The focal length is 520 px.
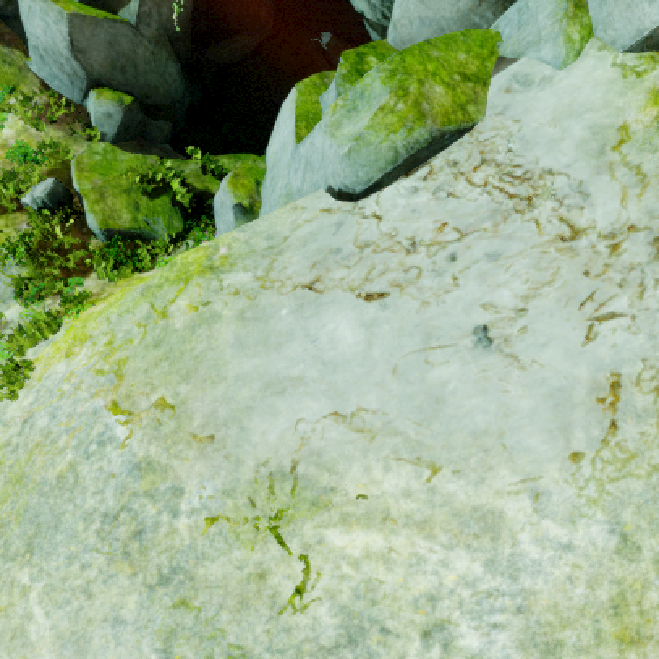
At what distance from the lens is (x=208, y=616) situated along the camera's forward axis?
5672mm

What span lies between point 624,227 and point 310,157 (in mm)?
4213

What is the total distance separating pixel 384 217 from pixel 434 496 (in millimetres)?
3427

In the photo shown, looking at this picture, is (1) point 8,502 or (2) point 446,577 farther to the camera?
(1) point 8,502

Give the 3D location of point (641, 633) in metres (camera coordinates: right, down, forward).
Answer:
(2.89, 2.83, 4.90)

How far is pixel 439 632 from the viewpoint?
5.17 m

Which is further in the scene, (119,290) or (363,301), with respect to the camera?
(119,290)

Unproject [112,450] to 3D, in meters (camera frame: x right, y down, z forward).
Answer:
(-2.98, 1.66, 6.93)

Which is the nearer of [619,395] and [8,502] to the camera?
[619,395]

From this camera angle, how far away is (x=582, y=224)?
589cm

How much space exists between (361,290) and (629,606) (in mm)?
4209

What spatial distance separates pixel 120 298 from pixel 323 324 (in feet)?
14.4

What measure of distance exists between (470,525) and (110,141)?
1243 centimetres

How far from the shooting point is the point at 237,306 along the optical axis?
6.86m

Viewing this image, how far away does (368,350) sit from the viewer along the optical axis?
20.2 ft

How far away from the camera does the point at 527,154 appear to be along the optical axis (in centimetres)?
638

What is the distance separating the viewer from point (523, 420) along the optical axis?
213 inches

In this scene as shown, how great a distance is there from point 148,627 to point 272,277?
444 cm

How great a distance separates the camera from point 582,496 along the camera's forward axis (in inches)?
204

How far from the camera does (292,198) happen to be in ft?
27.6

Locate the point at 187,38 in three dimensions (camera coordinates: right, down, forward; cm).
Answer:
(-372, -753, 1337)

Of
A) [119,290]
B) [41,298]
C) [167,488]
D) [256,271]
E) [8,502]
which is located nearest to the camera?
[167,488]

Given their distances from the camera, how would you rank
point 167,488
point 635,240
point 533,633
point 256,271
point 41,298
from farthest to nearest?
point 41,298 > point 256,271 > point 167,488 > point 635,240 > point 533,633
